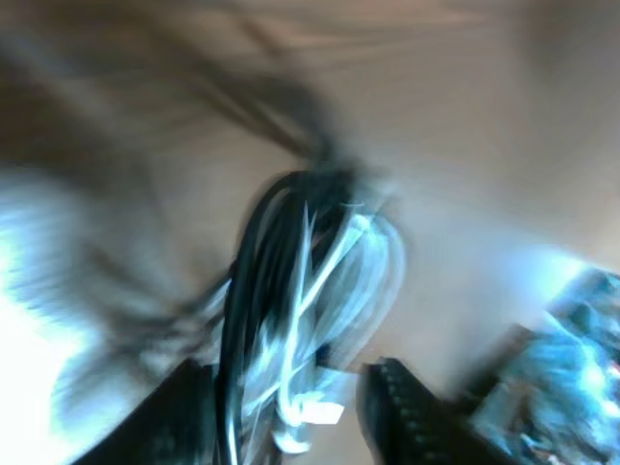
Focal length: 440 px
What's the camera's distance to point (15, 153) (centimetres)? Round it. That's 11 cm.
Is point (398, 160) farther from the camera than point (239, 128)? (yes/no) yes
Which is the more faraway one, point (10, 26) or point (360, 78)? Point (360, 78), it's more distant.
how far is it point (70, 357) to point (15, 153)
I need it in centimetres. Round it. Roughly 7 cm in a straight line.
